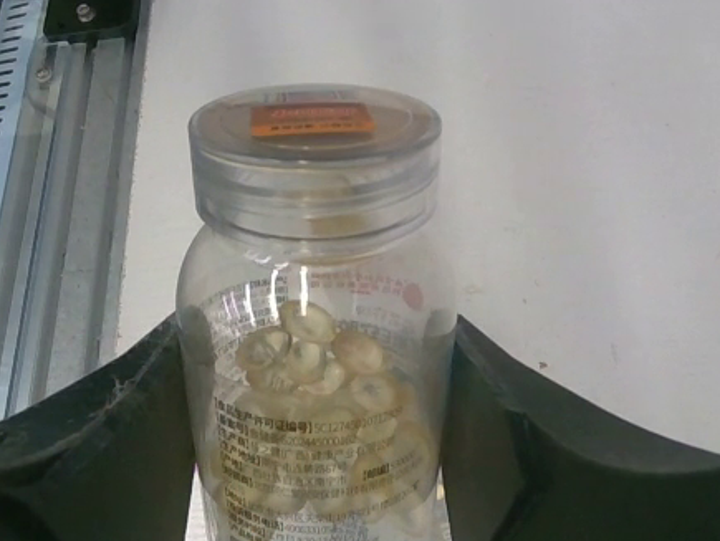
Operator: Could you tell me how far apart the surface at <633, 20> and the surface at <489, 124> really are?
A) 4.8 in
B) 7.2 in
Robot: A)
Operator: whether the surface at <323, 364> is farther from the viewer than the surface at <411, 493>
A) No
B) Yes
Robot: A)
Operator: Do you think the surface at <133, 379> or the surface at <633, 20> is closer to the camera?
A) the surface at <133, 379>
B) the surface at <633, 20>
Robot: A)
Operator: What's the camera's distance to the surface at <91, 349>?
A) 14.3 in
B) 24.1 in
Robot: A)
